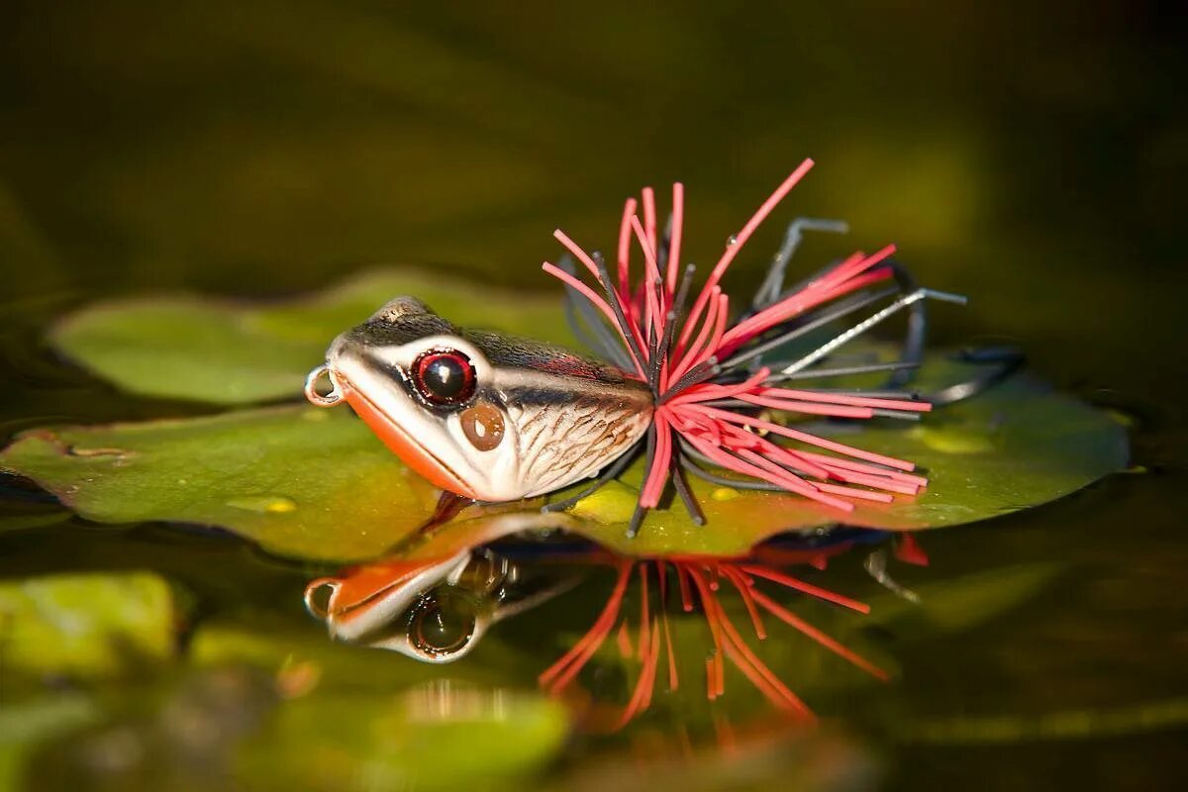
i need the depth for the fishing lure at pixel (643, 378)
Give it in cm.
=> 26.6 cm
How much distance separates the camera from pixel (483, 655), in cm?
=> 23.5 cm
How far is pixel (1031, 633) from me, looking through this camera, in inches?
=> 9.5 in
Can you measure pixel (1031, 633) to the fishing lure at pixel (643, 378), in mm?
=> 64 mm
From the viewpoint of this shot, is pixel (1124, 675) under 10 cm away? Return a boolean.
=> false
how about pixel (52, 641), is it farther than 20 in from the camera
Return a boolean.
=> false
